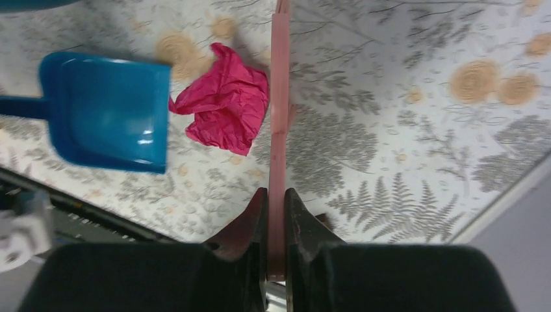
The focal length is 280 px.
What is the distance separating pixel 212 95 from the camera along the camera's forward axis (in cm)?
25.4

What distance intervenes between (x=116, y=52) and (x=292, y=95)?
178 millimetres

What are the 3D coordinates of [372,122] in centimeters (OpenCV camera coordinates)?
(9.6, -3.7, 28.4)

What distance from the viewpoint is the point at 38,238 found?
0.601ft

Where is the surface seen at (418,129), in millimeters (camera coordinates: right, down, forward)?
(141, -30, 283)

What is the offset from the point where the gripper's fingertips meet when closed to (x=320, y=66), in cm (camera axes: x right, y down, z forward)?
(4.1, -10.5, 11.4)

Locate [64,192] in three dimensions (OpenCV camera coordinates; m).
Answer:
(-0.285, 0.045, 0.370)

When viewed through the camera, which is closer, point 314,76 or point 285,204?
point 285,204

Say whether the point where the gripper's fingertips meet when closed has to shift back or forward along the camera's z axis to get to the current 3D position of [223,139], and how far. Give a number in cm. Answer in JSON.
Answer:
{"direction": "forward", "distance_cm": 11.0}

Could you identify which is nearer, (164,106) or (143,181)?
(164,106)

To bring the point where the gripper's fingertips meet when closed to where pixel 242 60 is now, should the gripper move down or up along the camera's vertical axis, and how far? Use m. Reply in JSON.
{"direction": "up", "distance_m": 0.110}

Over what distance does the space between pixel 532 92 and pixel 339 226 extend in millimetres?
234

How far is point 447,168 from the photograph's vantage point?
29.9 cm

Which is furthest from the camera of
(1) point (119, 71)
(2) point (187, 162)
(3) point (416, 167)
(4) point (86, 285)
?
(2) point (187, 162)

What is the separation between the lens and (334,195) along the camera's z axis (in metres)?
0.33

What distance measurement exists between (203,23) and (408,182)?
0.876 feet

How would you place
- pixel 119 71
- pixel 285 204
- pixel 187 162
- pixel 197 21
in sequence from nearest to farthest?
pixel 285 204 < pixel 197 21 < pixel 119 71 < pixel 187 162

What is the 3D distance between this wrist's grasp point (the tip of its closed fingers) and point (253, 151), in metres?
0.17

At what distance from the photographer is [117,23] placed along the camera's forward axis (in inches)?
10.29

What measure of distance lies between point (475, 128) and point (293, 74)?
0.19m

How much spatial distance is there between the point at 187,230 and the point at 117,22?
0.839 ft

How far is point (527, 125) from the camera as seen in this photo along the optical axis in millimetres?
270

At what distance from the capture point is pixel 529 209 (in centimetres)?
32.6

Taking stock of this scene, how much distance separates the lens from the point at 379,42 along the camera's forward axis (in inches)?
9.78

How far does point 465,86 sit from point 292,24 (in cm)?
17.0

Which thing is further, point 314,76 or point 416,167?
point 416,167

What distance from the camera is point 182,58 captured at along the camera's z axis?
0.892 feet
